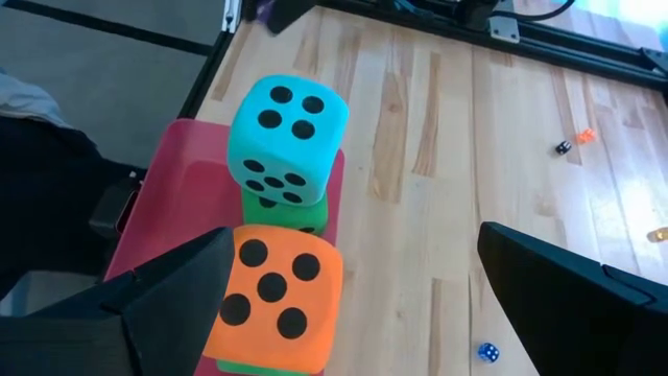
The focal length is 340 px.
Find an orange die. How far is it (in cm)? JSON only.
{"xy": [275, 325], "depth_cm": 18.8}
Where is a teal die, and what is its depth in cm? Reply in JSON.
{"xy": [290, 119], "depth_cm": 25.1}
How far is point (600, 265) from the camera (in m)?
0.074
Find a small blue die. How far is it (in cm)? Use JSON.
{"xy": [487, 351], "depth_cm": 34.6}
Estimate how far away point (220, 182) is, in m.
0.391
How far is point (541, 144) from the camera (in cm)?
49.3
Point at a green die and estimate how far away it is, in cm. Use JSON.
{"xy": [305, 218], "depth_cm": 30.9}
